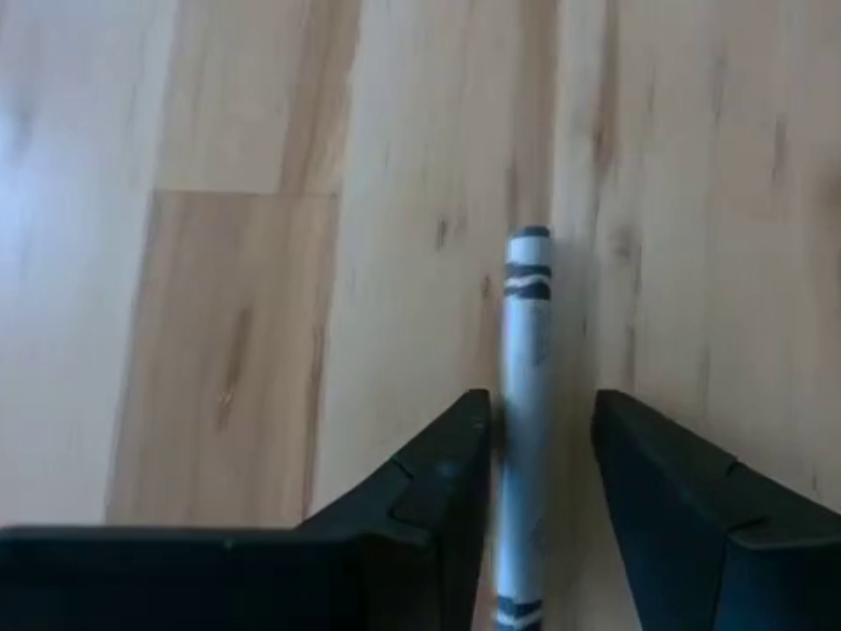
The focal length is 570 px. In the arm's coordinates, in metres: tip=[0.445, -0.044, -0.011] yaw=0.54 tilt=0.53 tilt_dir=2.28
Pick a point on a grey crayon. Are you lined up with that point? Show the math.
Grey crayon: pixel (528, 353)
Going straight down, the gripper lands at: (553, 419)
Gap right in the picture ~ -0.004 m
Gap up in the picture ~ 0.012 m
Picture right, in the arm's axes = (cos(yaw), sin(yaw)) = (cos(0.54), sin(0.54)) = (0.858, 0.514)
Picture up, in the arm's axes = (-sin(yaw), cos(yaw)) = (-0.514, 0.858)
Move = gap right * picture right + gap up * picture up = -0.004 * (0.858, 0.514) + 0.012 * (-0.514, 0.858) = (-0.010, 0.008) m
Goal = tip + move = (0.445, -0.044) + (-0.010, 0.008) = (0.435, -0.036) m
Length of the move = sqrt((-0.010)**2 + 0.008**2) = 0.013 m
Lined up (within 0.02 m)? 0.013 < 0.02, so yes
